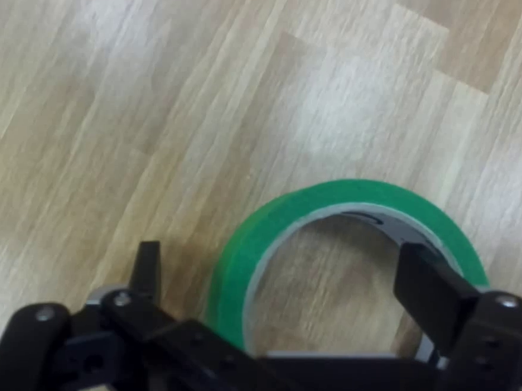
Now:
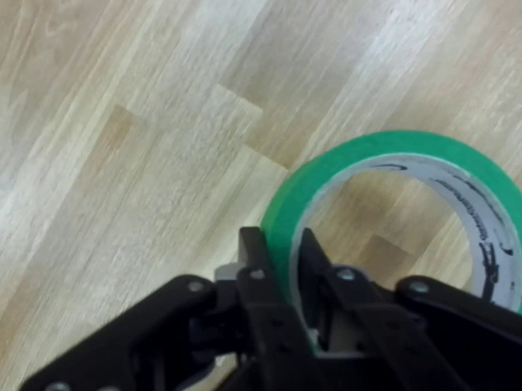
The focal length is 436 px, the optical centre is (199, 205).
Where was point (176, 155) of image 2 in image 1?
[360, 88]
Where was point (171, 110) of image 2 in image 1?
[348, 35]
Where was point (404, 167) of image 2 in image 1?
moved
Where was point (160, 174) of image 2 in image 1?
[344, 112]
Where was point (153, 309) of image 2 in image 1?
on the gripper
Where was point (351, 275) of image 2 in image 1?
on the gripper
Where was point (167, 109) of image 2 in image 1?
[343, 34]
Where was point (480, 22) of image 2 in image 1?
out of view
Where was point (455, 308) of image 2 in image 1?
on the gripper
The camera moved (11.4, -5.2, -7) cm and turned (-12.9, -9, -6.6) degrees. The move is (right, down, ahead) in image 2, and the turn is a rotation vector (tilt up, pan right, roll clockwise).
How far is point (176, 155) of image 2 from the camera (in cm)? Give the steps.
In image 1: (360, 88)
Lens distortion: small
With the camera's turn undone = (360, 88) rotated by (12.9, 9, 6.6) degrees = (485, -13)
Shift in x = 485 - 176 = 309 px
Pixels from centre = 485 - 199 = 286 px
Depth = (focal length × move right - pixels from centre × move ahead) / shift = (436 × 11.4 - 286 × (-7)) / 309 = (4970.4 - (-2002)) / 309 = 6972.4 / 309 = 22.6 cm
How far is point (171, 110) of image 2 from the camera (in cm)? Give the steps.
In image 1: (348, 35)
Lens distortion: small
With the camera's turn undone = (348, 35) rotated by (12.9, 9, 6.6) degrees = (485, -84)
Shift in x = 485 - 171 = 314 px
Pixels from centre = 485 - 199 = 286 px
Depth = (focal length × move right - pixels from centre × move ahead) / shift = (436 × 11.4 - 286 × (-7)) / 314 = (4970.4 - (-2002)) / 314 = 6972.4 / 314 = 22.2 cm
